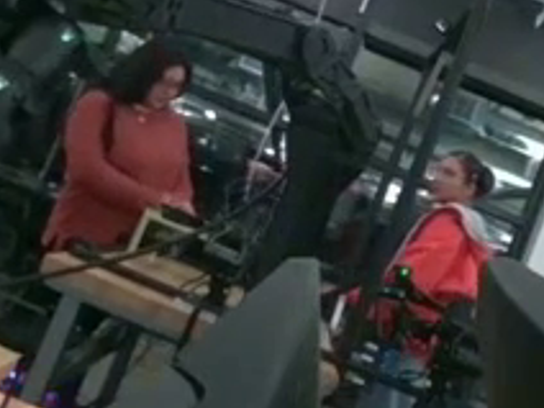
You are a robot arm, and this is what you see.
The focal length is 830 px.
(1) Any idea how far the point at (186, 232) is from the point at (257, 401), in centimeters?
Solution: About 256.3 cm apart.
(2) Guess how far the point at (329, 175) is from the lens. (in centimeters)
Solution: Its depth is about 74.6 cm.
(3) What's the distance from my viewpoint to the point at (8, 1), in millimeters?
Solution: 571 mm.
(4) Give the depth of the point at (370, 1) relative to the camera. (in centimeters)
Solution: It's roughly 471.3 cm from the lens.
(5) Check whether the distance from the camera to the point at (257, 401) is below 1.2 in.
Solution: Nope.
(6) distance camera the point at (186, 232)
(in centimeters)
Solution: The camera is 261.8 cm from the point at (186, 232).
